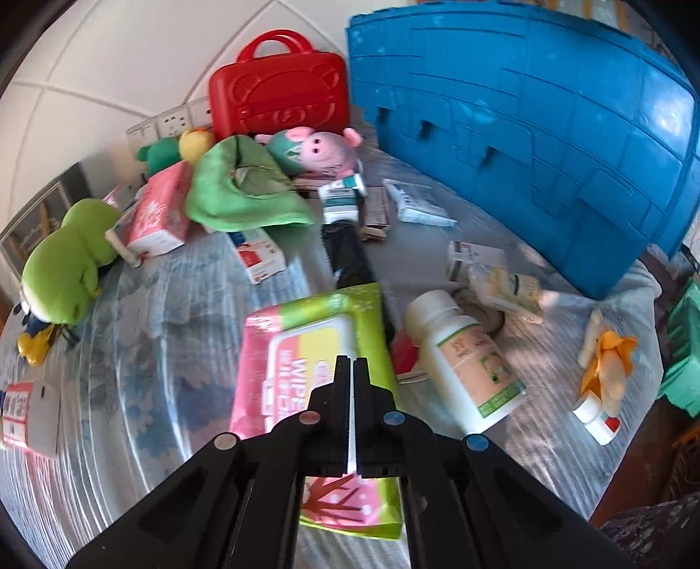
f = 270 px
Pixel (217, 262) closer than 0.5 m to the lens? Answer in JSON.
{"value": true}
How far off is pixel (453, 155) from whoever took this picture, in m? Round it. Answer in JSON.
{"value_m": 0.32}
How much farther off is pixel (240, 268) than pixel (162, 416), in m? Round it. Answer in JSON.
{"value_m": 0.10}
